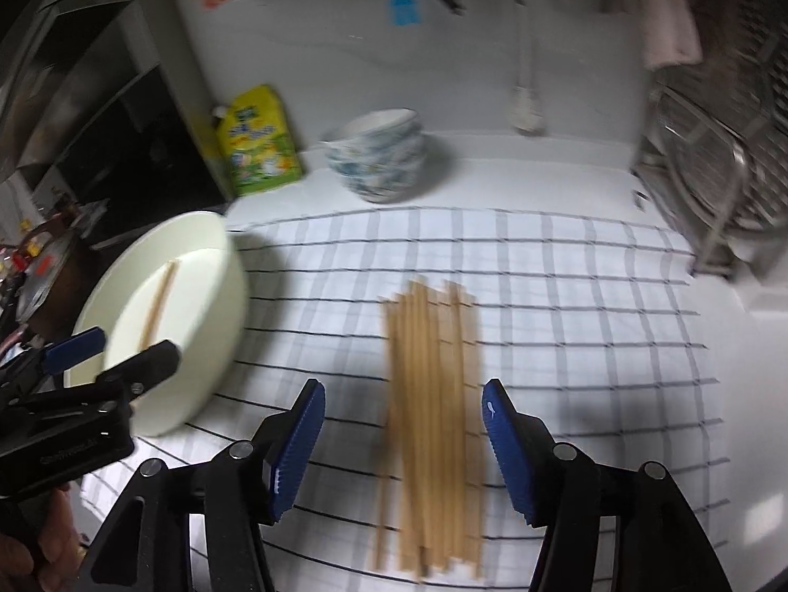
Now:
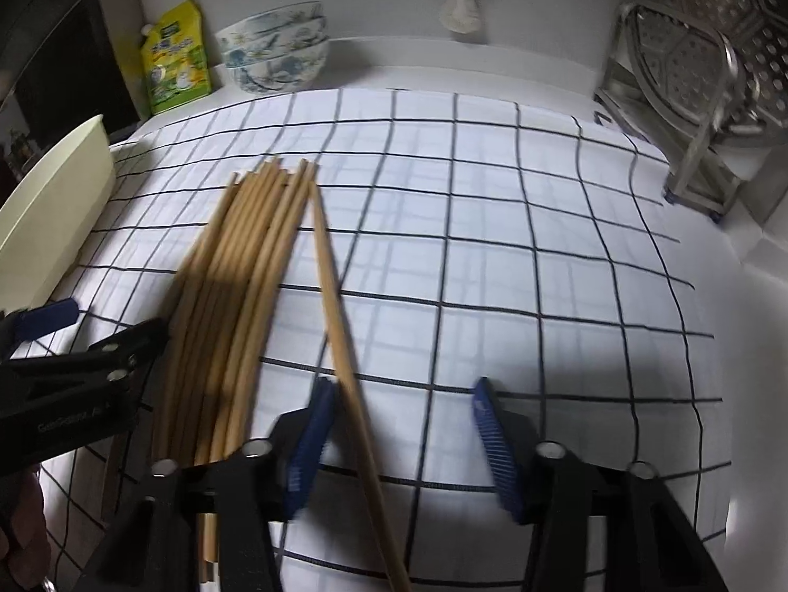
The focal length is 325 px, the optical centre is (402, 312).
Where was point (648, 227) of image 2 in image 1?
[675, 308]
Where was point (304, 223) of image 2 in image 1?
[466, 338]
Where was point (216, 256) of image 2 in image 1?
[408, 366]
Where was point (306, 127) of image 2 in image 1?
[434, 244]
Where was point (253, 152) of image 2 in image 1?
[394, 266]
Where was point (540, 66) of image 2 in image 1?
[588, 150]
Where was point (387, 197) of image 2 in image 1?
[515, 315]
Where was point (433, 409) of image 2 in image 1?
hidden
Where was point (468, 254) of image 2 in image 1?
[571, 354]
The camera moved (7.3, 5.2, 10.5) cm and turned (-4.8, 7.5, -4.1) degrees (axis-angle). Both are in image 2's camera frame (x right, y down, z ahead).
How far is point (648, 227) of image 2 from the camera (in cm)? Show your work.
Same point in image 1: (675, 308)
Lens distortion: too large to triangulate
Depth by eye: about 17.3 cm
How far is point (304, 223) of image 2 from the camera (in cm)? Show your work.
Same point in image 1: (466, 338)
Lens distortion: small
With the camera's turn undone = (466, 338) rotated by (4.8, -7.5, 4.1) degrees = (422, 313)
Disparity in x = 422 - 304 = 118 px
Pixels from centre = 422 - 402 = 20 px
Depth = (focal length * move right - pixels from centre * move ahead) / disparity = (325 * 7.3 - 20 * 10.5) / 118 = (2372.5 - 210) / 118 = 2162.5 / 118 = 18.3 cm
